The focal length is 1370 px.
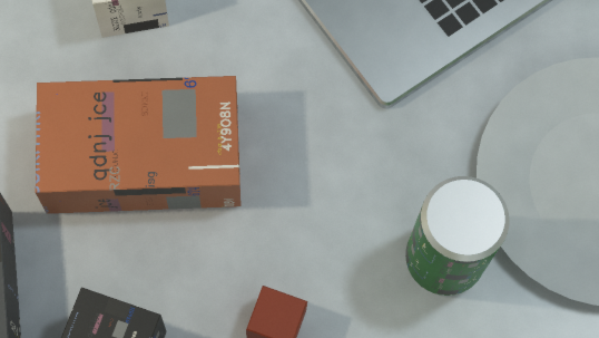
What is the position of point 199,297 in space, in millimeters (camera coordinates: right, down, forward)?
(-81, 105, 1120)

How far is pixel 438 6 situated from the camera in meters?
1.192

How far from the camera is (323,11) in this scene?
1188 mm

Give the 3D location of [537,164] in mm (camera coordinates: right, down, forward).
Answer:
(200, -4, 1159)

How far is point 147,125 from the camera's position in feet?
3.606

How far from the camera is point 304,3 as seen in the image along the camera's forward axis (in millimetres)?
1192

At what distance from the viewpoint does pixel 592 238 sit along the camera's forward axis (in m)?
1.140

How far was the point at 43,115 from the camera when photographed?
3.607ft

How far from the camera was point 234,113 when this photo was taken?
3.623ft

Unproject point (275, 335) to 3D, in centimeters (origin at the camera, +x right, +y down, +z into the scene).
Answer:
(-1.9, 13.0, 107.4)

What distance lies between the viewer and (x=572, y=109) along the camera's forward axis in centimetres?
117.3

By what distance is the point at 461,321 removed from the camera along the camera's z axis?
3.673 feet
